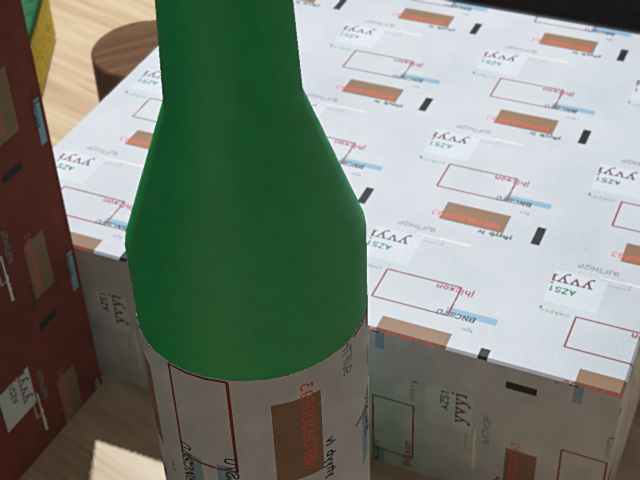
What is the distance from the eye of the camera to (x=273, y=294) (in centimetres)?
27.7

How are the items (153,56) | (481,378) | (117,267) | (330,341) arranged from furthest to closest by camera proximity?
(153,56)
(117,267)
(481,378)
(330,341)

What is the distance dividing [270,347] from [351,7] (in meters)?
0.286

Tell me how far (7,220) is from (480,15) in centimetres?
24.7

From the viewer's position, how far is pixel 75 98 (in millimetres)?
606

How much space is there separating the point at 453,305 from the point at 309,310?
0.368 feet

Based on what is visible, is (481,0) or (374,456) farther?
(481,0)

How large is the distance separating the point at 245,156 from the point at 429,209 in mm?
169

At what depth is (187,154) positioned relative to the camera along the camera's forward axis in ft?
0.877

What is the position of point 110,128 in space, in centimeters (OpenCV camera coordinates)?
(-8.2, -4.3, 47.1)

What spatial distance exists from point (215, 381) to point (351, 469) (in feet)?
0.194

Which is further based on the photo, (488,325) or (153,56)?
(153,56)

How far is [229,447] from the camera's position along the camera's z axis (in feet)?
1.010

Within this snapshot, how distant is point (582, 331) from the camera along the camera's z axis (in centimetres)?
37.5

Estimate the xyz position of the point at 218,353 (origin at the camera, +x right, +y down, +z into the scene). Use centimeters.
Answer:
(-2.4, 2.7, 28.7)

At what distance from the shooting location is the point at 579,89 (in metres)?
0.481

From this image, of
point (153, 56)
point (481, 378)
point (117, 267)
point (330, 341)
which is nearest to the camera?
point (330, 341)

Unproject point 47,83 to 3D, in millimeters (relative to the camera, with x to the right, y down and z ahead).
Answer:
(-139, -80, 618)

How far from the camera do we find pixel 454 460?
402mm

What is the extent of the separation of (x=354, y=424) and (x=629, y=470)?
5.29 inches

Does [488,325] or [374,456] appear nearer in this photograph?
[488,325]

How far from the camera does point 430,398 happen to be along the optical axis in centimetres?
38.8

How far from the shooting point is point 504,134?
458 mm
